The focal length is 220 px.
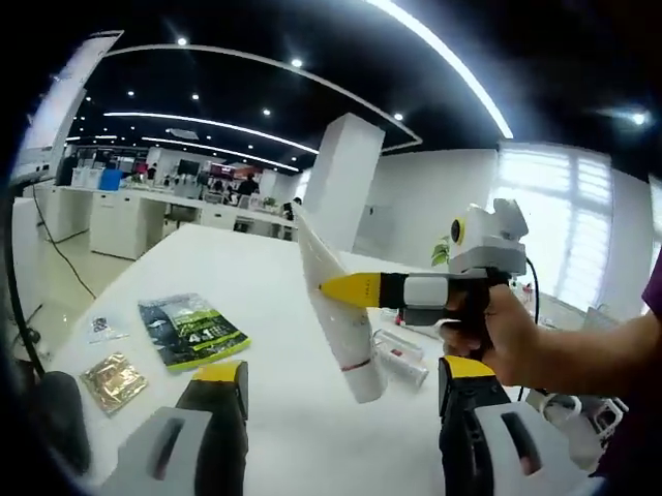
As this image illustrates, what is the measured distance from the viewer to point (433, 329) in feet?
1.370

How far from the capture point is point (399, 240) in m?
3.248

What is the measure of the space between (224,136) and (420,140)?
4566 mm

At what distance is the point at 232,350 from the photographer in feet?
0.710

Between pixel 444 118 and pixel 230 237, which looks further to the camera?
pixel 444 118

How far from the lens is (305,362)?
24.6 centimetres

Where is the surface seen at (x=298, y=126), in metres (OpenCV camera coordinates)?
(-0.815, -2.609, 3.584)

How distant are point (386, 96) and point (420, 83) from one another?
0.565 m

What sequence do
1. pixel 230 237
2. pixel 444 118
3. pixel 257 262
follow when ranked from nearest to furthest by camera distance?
pixel 257 262 → pixel 230 237 → pixel 444 118

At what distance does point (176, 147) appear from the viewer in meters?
4.116

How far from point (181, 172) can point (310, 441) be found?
563.5cm

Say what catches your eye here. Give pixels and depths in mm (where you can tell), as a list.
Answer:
- bench (279, 341): 272 mm
- red band (356, 366)

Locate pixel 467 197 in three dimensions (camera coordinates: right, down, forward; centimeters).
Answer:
(163.5, -83.0, 241.2)

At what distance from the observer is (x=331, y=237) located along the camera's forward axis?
3.012m

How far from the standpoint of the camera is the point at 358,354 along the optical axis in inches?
6.39

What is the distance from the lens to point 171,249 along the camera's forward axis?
0.459 meters

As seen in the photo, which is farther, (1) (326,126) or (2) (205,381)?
(1) (326,126)

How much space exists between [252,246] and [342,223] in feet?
7.627
